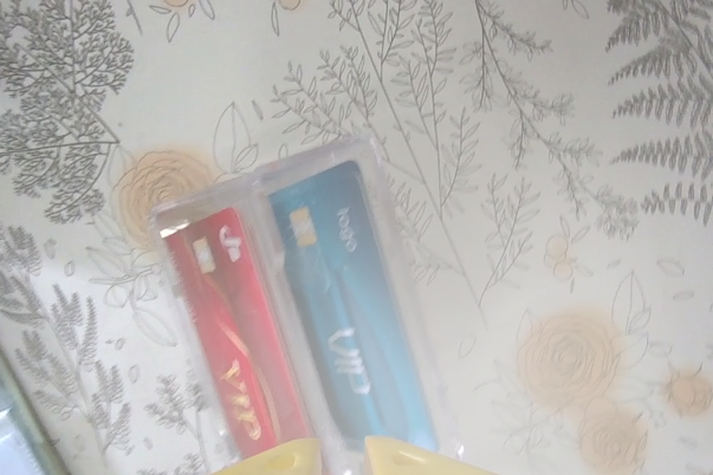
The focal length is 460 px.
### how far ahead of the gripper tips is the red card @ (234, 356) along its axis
Roughly 61 mm.

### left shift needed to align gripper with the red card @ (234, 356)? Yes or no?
yes

